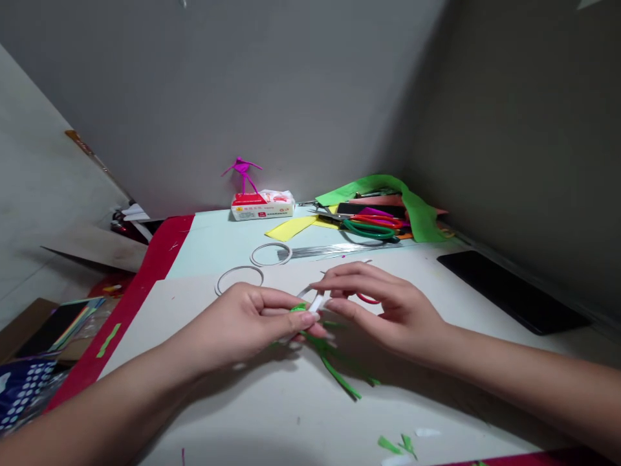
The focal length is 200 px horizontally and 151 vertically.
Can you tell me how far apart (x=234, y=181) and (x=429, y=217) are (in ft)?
1.616

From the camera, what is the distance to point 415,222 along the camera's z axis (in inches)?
18.35

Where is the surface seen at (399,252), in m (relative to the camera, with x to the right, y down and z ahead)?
(0.167, 0.049, 0.411)

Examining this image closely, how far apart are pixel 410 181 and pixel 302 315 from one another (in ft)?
1.945

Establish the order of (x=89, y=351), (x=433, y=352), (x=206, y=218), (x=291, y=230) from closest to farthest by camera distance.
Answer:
(x=433, y=352)
(x=89, y=351)
(x=291, y=230)
(x=206, y=218)

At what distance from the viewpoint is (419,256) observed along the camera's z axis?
39.6 centimetres

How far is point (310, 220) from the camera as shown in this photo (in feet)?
1.716

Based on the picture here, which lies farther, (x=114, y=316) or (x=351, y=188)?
(x=351, y=188)

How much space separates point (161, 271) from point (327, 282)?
1.188ft

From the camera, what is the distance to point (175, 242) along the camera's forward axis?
1.492 ft

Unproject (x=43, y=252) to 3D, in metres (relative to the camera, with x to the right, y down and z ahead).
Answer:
(-1.367, 0.137, 0.864)

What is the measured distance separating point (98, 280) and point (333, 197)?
5.515 ft

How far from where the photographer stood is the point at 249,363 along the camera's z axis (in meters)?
0.230

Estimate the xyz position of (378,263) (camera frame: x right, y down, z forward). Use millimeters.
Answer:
(119, 73, 377)

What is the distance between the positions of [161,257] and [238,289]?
1.183 ft

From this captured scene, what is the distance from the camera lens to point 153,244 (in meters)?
0.469

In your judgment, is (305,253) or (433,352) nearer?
(433,352)

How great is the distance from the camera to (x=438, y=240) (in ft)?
1.453

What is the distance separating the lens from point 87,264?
1.079m

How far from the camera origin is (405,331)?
0.168 meters

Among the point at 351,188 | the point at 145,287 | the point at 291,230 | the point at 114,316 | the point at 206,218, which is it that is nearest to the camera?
the point at 114,316

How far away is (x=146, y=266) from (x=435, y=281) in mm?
549
